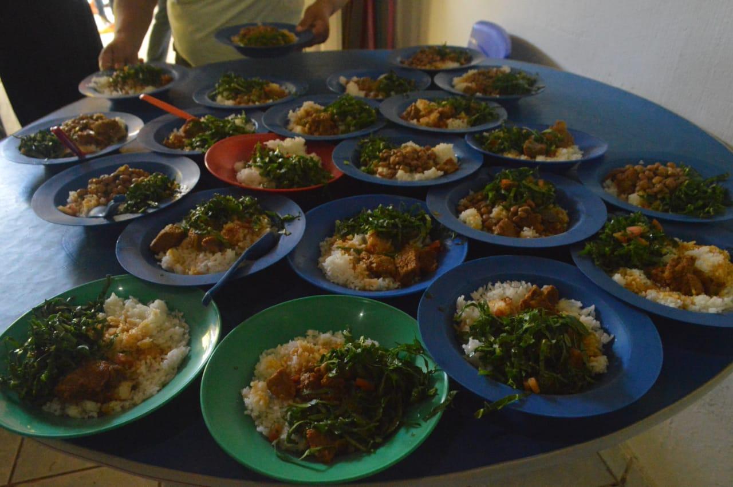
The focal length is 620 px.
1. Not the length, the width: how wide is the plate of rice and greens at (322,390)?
9.4 in.
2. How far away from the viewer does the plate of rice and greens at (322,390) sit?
23.7 in.
